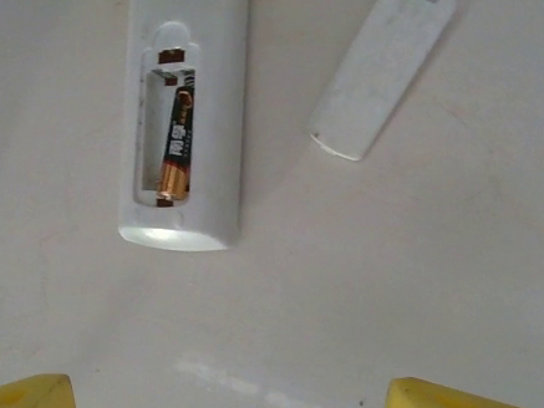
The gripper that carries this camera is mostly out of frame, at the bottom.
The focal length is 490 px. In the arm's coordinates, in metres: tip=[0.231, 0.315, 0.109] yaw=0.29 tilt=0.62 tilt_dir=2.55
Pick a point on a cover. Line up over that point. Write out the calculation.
Cover: at (381, 70)
Where the gripper would land: (333, 317)
Gap right in the picture ≈ 0.017 m
Gap up in the picture ≈ 0.087 m
Picture right, in the arm's axes = (cos(yaw), sin(yaw)) = (cos(0.29), sin(0.29)) = (0.958, 0.286)
Picture up, in the arm's axes = (-sin(yaw), cos(yaw)) = (-0.286, 0.958)
Move = gap right × picture right + gap up × picture up = 0.017 × (0.958, 0.286) + 0.087 × (-0.286, 0.958) = (-0.009, 0.088) m
Target = tip + move = (0.231, 0.315) + (-0.009, 0.088) = (0.222, 0.403) m
Length of the move = √((-0.009)² + 0.088²) = 0.088 m
Lined up to begin with (within 0.02 m)? 0.088 ≥ 0.02, so no
